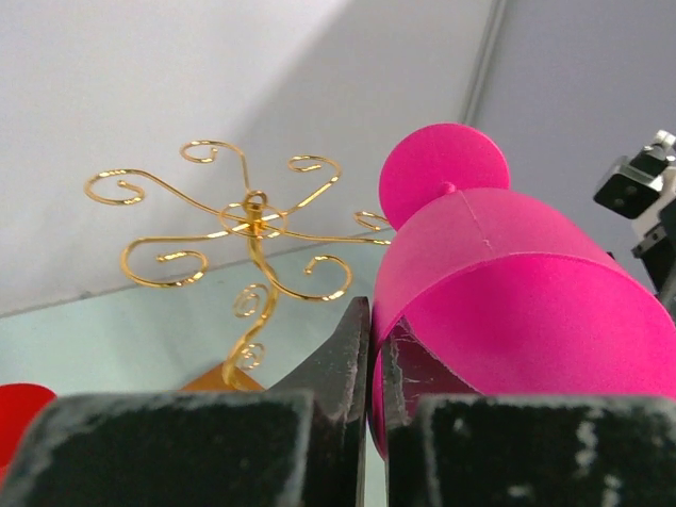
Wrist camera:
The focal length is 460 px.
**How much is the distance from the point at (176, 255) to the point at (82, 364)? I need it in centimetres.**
around 22.4 centimetres

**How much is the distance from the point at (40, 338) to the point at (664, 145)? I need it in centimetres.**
around 77.6 centimetres

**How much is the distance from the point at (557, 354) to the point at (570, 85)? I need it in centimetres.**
around 88.0 centimetres

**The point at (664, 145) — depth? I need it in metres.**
around 0.329 metres

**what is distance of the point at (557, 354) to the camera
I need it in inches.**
around 5.7 inches

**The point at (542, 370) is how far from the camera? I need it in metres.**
around 0.146 metres

